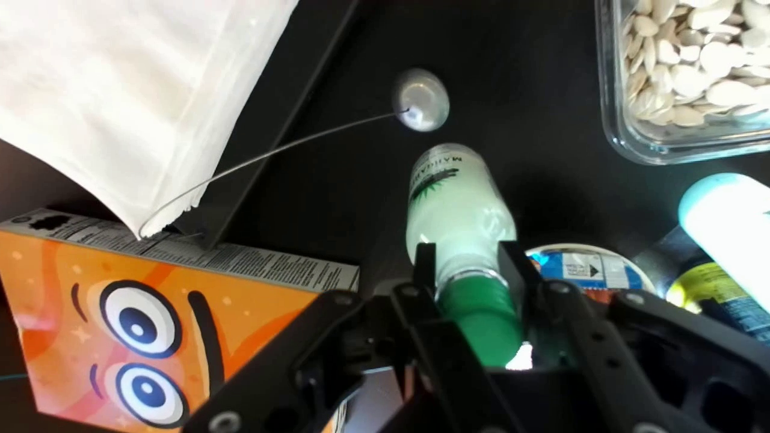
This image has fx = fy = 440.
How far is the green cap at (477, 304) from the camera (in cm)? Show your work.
Actual span ≈ 2.8 cm
Edges: (457, 279), (516, 352)
Apparent span = √((516 - 457)² + (352 - 279)²) = 94 px
Distance from the camera = focal length × actual span / apparent span = 440 × 2.8 / 94 = 13.1 cm
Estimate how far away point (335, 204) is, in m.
0.339
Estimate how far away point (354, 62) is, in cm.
28.9
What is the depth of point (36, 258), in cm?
34.1
